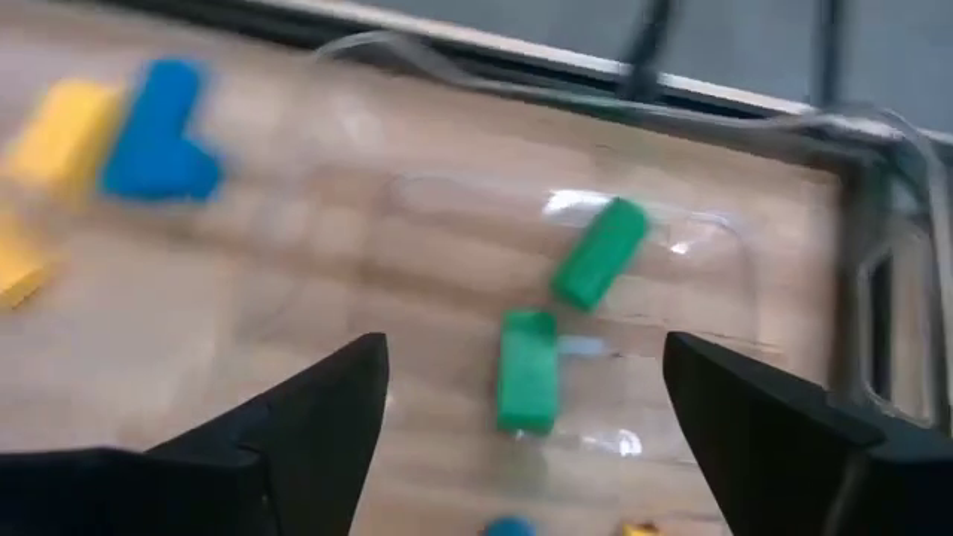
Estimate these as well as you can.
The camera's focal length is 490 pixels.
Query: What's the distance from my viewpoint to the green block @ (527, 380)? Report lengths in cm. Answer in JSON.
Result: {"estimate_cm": 25}
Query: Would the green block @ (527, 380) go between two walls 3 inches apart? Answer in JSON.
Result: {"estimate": true}
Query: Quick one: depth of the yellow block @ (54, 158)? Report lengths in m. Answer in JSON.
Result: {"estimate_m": 0.26}
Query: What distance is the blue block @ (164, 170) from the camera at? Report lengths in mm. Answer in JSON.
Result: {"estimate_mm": 262}
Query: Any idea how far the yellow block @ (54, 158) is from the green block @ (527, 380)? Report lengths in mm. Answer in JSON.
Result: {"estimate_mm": 284}
